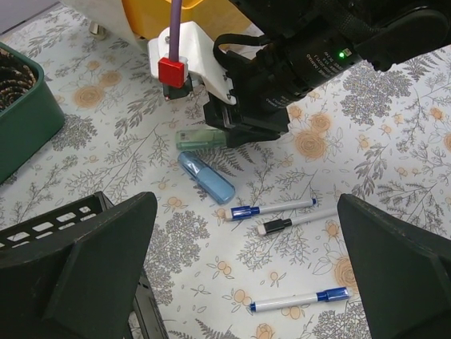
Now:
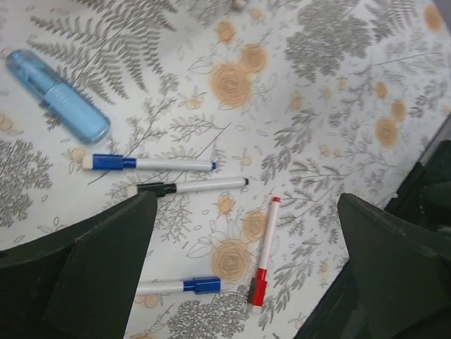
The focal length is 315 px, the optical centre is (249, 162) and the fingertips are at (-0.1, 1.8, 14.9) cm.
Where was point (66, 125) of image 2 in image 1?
[210, 195]
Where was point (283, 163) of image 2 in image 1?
[369, 188]
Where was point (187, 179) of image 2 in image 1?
[297, 214]
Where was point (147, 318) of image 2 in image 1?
[295, 328]
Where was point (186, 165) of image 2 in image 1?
[293, 204]
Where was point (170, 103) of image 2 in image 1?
[271, 167]
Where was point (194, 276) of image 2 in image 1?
[324, 289]
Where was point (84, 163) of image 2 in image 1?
[226, 216]
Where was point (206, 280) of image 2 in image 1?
[334, 289]
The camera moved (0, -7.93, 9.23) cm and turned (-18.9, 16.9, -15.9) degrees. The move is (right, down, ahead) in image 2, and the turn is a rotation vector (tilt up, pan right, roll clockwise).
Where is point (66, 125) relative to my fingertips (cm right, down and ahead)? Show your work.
Same point in image 1: (210, 195)
Lens distortion: small
Corrected for the turn = (210, 195) rotated by (18.9, -16.9, 15.9) degrees = (114, 61)
Disparity in y = 61 - 125 = -64 px
Pixels from centre = 61 - 162 = -101 px
Depth = (focal length * move down - pixels from centre * move ahead) / disparity = (315 * (-7.93) - (-101) * 9.23) / (-64) = (-2497.95 - (-932.23)) / (-64) = -1565.72 / (-64) = 24.5 cm
Right of the camera ≈ -14.4 cm
Down from the camera ≈ -2.9 cm
Offset = (right, down, depth) - fingertips = (-14.4, -2.9, 24.5) - (-0.1, 1.8, 14.9) = (-14.3, -4.7, 9.6) cm
Between the fingers? no
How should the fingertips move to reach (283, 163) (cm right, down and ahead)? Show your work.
Same point in image 1: (369, 188)
Lens distortion: small
Corrected for the turn = (369, 188) rotated by (18.9, -16.9, 15.9) degrees = (275, 103)
Disparity in y = 103 - 163 = -60 px
Pixels from centre = 103 - 162 = -59 px
Depth = (focal length * move down - pixels from centre * move ahead) / disparity = (315 * (-7.93) - (-59) * 9.23) / (-60) = (-2497.95 - (-544.57)) / (-60) = -1953.38 / (-60) = 32.6 cm
Right of the camera = (x - centre x) * depth / focal length = (283 - 249) * 32.6 / 315 = 3.5 cm
Down from the camera = (y - centre y) * depth / focal length = (163 - 162) * 32.6 / 315 = 0.1 cm
Offset = (right, down, depth) - fingertips = (3.5, 0.1, 32.6) - (-0.1, 1.8, 14.9) = (3.6, -1.7, 17.7) cm
Between the fingers? no
